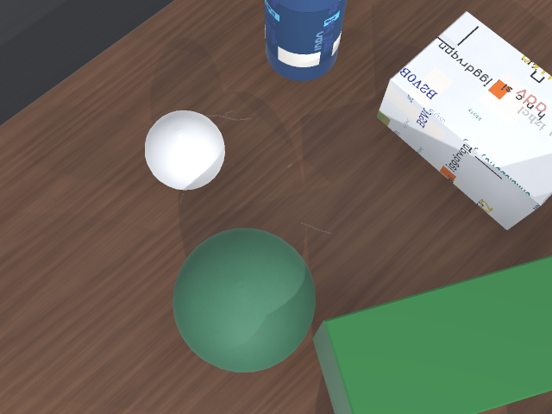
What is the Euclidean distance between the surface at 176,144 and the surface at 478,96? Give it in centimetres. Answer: 16 cm
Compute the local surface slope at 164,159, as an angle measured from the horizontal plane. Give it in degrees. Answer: 43°
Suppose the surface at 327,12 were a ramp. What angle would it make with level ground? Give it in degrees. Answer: 90°
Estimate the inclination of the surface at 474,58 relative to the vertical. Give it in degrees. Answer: 90°
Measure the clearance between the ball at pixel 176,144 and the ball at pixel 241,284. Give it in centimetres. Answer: 4 cm
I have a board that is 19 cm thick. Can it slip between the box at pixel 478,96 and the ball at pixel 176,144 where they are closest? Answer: no
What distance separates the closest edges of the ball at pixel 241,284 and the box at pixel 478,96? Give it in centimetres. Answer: 10 cm
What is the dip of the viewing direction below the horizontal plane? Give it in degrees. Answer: 71°
